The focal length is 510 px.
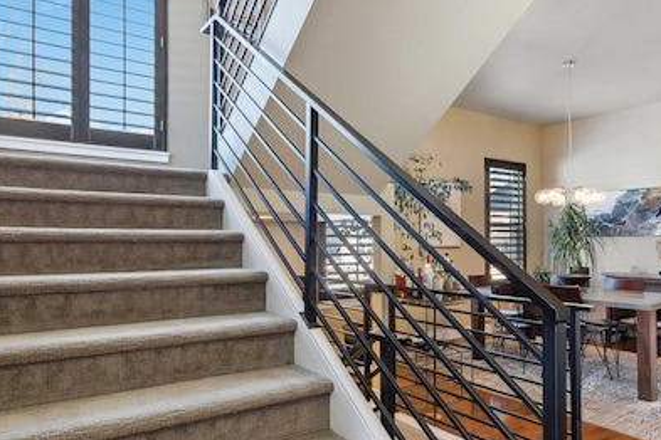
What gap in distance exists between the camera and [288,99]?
2812 mm

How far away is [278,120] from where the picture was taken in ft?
9.77

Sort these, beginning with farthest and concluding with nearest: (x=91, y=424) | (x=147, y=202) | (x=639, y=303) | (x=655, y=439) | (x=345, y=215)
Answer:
(x=345, y=215)
(x=639, y=303)
(x=655, y=439)
(x=147, y=202)
(x=91, y=424)

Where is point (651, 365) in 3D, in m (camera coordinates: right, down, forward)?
(2.37, 1.07, 3.46)

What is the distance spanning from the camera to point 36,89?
12.0 feet

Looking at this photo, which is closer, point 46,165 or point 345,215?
point 46,165

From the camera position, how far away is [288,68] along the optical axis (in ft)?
8.76

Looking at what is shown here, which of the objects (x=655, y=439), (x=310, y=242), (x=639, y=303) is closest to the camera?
(x=310, y=242)

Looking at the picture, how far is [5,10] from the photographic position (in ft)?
11.7

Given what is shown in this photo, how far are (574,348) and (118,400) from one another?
1.70m

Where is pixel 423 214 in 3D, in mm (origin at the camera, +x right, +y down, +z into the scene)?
(1046, -56, 5644)

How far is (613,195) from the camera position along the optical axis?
637 centimetres

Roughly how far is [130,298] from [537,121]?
21.8ft

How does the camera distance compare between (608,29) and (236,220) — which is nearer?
(236,220)

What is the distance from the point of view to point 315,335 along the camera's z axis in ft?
5.66

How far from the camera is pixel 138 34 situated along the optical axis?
396 centimetres

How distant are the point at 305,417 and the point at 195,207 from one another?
3.99 ft

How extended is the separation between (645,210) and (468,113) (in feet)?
8.28

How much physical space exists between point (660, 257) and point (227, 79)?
5.50 meters

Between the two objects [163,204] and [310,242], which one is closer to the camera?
[310,242]

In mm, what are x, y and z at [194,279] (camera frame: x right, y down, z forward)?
(-486, 224, 1918)

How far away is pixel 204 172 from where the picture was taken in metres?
2.72

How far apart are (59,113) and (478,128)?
189 inches
